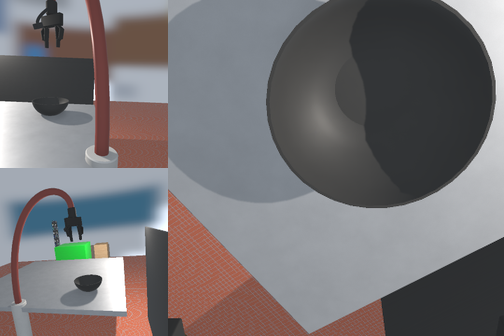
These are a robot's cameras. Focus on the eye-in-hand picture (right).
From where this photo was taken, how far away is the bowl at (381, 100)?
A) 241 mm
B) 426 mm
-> B) 426 mm
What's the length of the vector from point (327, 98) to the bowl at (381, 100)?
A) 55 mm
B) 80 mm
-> A) 55 mm
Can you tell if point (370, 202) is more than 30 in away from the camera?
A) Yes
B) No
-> B) No
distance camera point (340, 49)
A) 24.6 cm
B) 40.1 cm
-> B) 40.1 cm
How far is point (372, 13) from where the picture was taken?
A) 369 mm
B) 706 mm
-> A) 369 mm
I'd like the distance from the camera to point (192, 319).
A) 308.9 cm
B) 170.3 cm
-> B) 170.3 cm
